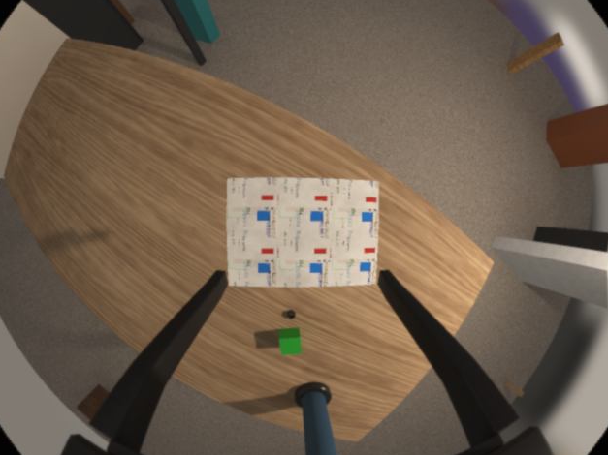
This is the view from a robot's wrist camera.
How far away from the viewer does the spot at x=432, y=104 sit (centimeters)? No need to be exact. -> about 132 cm
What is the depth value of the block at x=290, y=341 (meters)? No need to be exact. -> about 0.40 m
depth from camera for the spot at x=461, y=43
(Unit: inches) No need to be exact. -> about 51 in
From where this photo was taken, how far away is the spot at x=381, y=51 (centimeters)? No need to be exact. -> about 128 cm
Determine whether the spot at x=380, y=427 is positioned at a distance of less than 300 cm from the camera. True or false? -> true
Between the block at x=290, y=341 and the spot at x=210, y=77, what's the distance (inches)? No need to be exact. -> about 23 in
